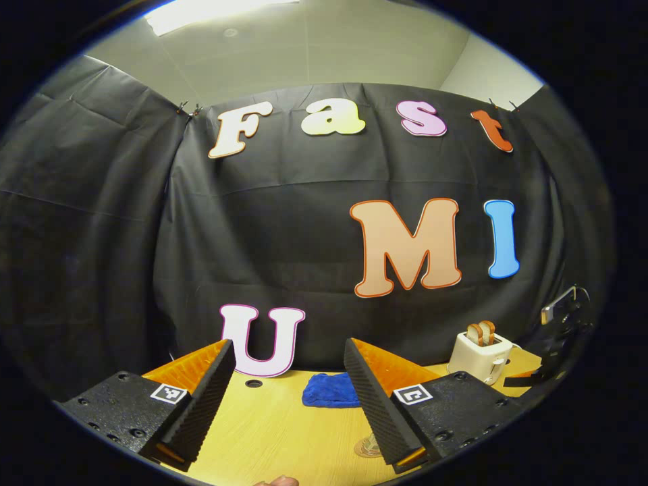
How much distance lies between the cloth at (331, 390) and the spot at pixel (190, 194), point to point? -> It's about 0.880 m.
In the actual world, the spot at pixel (183, 198) is how far from the spot at pixel (428, 376)? -> I get 0.865 m.
I want to know how far the cloth at (331, 390) is from the camera. -> Estimated at 0.458 m.
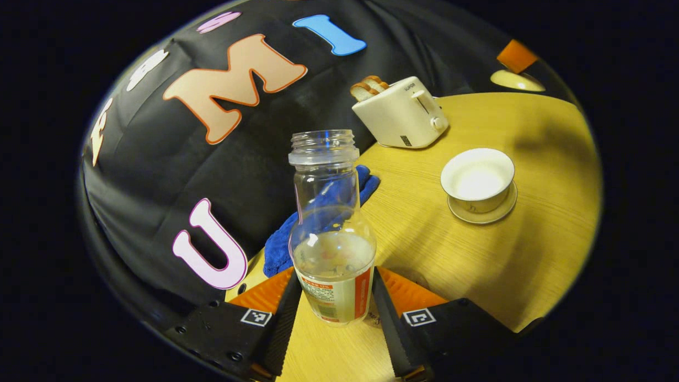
How much distance lies between the white teacup at (476, 181) and the spot at pixel (240, 201), point to point? -> It's about 0.545 m.
In the actual world, the spot at pixel (286, 160) is how far from the spot at pixel (326, 191)? -> I get 0.425 m.
I want to know how far the white teacup at (476, 181) is from the camera. -> Estimated at 0.165 m.
